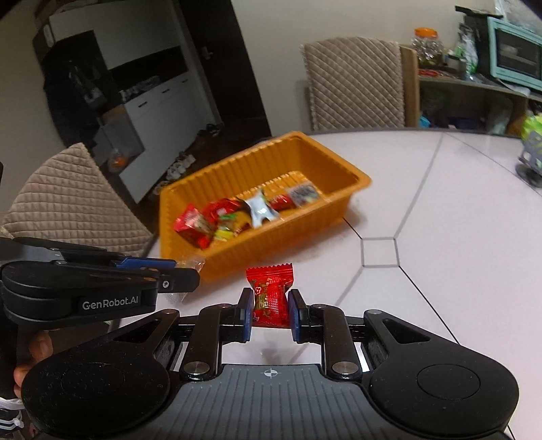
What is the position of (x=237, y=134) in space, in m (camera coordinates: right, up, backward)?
(-0.376, 1.127, -2.713)

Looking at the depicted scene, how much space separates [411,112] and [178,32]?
2843mm

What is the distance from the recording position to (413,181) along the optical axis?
37.4 cm

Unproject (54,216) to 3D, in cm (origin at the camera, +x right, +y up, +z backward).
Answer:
(-72.5, 5.8, -61.7)

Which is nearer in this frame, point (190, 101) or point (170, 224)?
point (170, 224)

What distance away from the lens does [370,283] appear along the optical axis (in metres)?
0.270

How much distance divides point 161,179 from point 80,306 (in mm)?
2435

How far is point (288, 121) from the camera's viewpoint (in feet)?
4.575

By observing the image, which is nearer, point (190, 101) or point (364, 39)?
point (364, 39)

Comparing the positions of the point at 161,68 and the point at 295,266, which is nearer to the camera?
the point at 295,266

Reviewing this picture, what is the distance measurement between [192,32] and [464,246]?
3.375 m

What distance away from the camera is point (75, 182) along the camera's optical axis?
26.92 inches

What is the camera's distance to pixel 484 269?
23.0cm

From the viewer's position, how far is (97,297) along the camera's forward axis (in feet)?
0.307

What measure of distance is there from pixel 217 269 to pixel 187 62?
3118mm

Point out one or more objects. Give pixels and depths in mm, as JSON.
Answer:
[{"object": "red candy", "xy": [271, 296], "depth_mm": 141}]

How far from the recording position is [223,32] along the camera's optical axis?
2.186 m

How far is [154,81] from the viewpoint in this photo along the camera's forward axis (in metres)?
2.104
